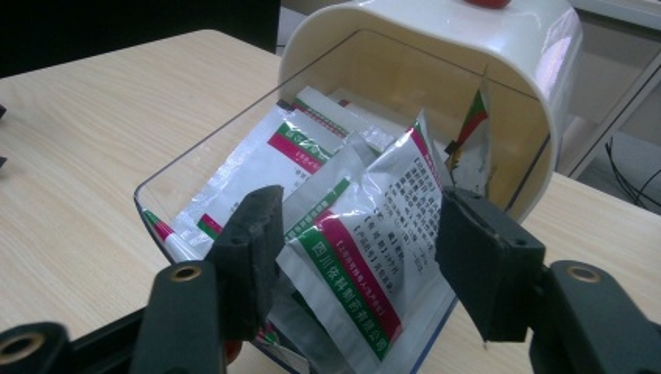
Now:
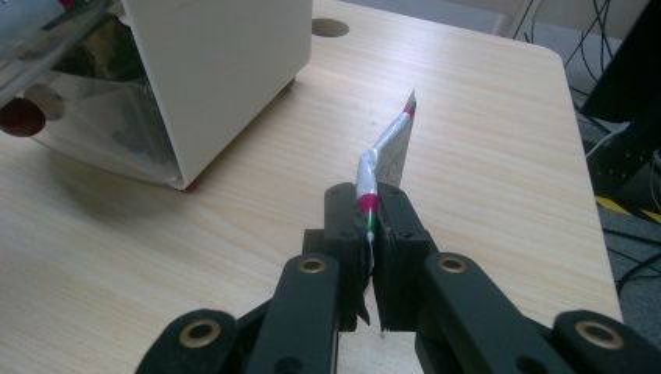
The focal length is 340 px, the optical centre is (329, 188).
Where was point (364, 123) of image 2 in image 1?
hidden
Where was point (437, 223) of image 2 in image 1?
out of view
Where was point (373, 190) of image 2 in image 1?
moved
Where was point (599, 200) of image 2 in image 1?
out of view
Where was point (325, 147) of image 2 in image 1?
hidden
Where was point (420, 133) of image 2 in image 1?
hidden
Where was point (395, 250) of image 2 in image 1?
on the gripper
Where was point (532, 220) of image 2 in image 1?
out of view
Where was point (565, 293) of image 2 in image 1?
out of view
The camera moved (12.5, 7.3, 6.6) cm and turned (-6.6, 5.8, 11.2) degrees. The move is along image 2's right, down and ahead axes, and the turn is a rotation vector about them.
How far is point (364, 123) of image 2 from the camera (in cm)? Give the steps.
Same point in image 1: hidden, so can't triangulate
Depth ≈ 25.5 cm
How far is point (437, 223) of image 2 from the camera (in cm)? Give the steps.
Same point in image 1: out of view, so can't triangulate
Depth ≈ 19.9 cm
